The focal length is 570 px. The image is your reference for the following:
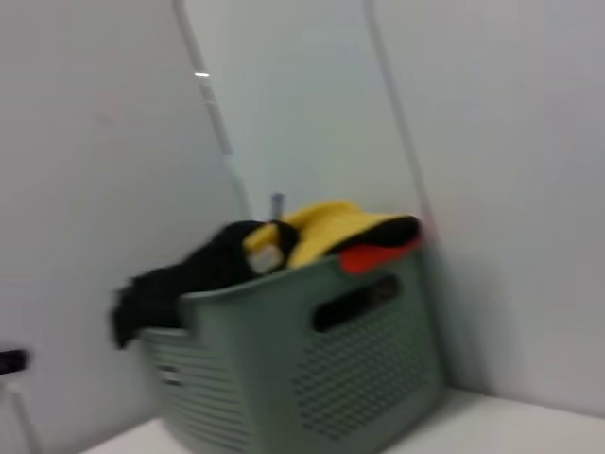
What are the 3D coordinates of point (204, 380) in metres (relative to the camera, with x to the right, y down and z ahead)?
(-0.101, 0.148, 0.560)

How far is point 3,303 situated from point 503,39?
68.7 centimetres

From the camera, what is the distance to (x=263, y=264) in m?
0.59

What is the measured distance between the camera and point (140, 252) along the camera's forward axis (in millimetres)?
867

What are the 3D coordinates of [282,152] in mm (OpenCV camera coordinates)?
(-38, -109, 817)

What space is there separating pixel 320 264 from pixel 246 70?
1.347ft

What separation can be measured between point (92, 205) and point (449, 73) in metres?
0.54

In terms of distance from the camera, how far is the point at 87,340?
2.704 feet

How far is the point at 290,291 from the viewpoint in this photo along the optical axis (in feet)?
1.65

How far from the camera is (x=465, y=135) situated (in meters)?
0.55

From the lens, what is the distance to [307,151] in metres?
0.77

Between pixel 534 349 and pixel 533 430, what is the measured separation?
76 millimetres

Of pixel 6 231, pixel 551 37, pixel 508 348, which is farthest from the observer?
pixel 6 231

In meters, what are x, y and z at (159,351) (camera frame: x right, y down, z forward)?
(-0.162, 0.133, 0.625)

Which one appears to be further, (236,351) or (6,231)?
(6,231)

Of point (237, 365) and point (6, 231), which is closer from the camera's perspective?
point (237, 365)

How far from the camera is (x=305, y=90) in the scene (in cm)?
72.3

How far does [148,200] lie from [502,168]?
1.792 ft

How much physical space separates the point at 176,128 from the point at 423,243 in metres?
0.46

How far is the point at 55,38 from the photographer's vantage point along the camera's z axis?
809 mm

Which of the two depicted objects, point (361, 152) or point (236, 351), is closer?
point (236, 351)

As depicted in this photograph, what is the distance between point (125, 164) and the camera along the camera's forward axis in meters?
0.86

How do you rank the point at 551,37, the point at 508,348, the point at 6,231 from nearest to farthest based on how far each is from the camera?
1. the point at 551,37
2. the point at 508,348
3. the point at 6,231
